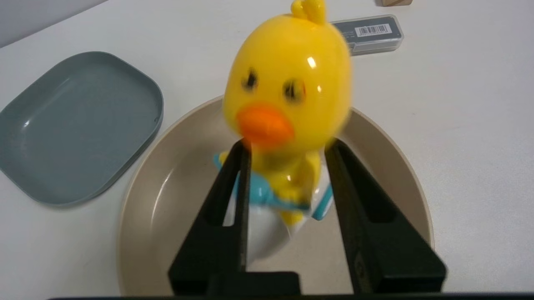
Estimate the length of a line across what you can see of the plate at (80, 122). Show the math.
Physical span ≈ 14.9 cm
Opposite edges: (18, 186), (135, 68)
Apparent span = √((135 - 18)² + (186 - 68)²) = 166 px
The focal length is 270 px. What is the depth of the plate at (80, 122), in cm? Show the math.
Distance from the camera = focal length · physical span / apparent span = 270 · 14.9 / 166 = 24.2 cm
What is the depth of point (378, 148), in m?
0.206
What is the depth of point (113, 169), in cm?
24.0
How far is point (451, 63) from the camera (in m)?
0.260
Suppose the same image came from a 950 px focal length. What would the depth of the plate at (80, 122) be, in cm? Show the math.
Distance from the camera = focal length · physical span / apparent span = 950 · 14.9 / 166 = 85.3 cm
